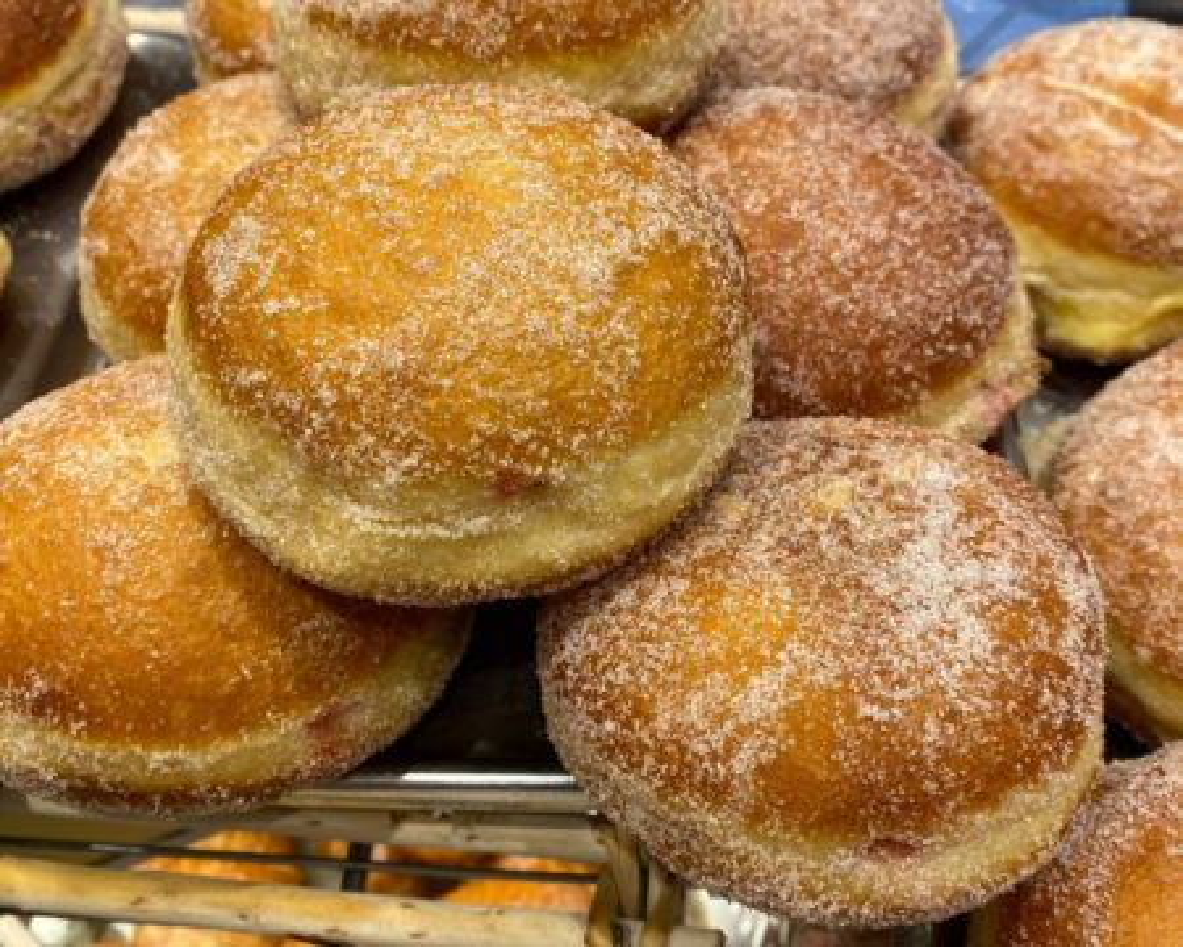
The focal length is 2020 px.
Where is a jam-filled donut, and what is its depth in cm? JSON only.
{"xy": [839, 677], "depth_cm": 32.9}
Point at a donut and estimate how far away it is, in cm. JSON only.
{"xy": [458, 348], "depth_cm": 31.4}
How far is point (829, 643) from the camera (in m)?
0.331
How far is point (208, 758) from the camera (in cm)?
34.9
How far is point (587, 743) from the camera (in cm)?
34.4
